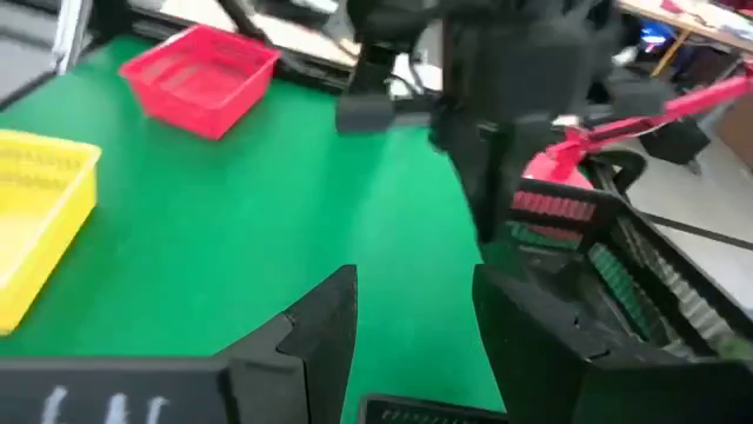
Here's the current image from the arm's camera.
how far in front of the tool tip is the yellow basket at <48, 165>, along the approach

0.220 m

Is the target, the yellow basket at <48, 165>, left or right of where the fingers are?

left

